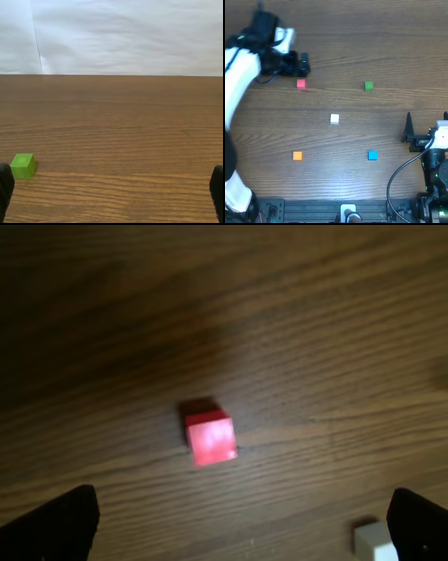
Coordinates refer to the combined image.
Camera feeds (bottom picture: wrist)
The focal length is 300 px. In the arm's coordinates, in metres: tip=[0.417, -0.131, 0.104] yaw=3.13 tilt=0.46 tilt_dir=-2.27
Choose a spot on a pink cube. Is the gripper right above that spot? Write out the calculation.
Pink cube: at (210, 436)
Spot straight below the gripper: (204, 437)
Gap right in the image ≈ 0.003 m
Gap up in the image ≈ 0.001 m
Image right, in the arm's axes = (cos(yaw), sin(yaw)) = (cos(3.13), sin(3.13)) = (-1.000, 0.012)
Image up, in the arm's axes = (-sin(yaw), cos(yaw)) = (-0.012, -1.000)
Move = gap right × image right + gap up × image up = 0.003 × (-1.000, 0.012) + 0.001 × (-0.012, -1.000) = (-0.003, -0.001) m
Goal = tip + move = (0.417, -0.131) + (-0.003, -0.001) = (0.414, -0.132) m
Distance to move = √((-0.003)² + (-0.001)²) = 0.003 m
Lined up (within 0.02 m)? 0.003 < 0.02, so yes
